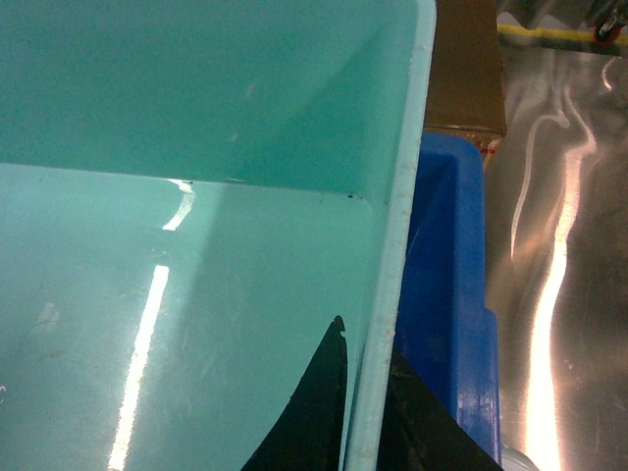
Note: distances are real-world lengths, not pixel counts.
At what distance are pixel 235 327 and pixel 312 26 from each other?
11.3 centimetres

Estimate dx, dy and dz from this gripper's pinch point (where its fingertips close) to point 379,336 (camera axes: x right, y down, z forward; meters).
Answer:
(0.001, -0.007, -0.031)

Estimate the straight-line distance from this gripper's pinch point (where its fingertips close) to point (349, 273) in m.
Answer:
0.063

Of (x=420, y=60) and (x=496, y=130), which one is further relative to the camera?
(x=496, y=130)

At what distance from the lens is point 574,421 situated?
0.507 metres

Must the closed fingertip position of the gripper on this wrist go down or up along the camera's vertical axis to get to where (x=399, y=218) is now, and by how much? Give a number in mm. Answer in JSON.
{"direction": "up", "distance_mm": 28}

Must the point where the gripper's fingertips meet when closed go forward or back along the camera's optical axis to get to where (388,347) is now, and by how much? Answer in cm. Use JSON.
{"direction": "back", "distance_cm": 3.2}

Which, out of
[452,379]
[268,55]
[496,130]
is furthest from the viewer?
[496,130]

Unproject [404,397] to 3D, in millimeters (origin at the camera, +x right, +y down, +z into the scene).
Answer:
(16, 28, 72)

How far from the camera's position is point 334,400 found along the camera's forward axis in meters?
0.071

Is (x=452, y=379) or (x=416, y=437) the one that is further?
(x=452, y=379)

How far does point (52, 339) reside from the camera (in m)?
0.166

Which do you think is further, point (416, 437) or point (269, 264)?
point (269, 264)

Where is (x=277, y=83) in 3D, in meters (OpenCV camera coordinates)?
(-0.014, -0.050, 0.123)

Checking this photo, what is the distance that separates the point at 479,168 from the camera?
243 mm

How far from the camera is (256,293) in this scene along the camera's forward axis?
0.540 feet

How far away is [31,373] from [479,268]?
8.45 inches

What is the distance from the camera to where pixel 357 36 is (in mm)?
100

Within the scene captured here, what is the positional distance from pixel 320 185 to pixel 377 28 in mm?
83

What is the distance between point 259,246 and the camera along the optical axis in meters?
0.171

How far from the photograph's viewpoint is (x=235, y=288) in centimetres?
16.6

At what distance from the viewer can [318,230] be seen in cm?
17.1

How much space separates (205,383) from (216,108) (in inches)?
4.12

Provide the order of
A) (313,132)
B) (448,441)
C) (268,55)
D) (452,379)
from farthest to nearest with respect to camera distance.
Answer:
(452,379) > (313,132) > (268,55) > (448,441)

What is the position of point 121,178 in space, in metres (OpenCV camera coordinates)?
(-0.095, -0.032, 0.187)

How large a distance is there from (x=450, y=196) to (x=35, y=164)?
0.739 feet

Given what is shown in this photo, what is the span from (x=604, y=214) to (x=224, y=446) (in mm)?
762
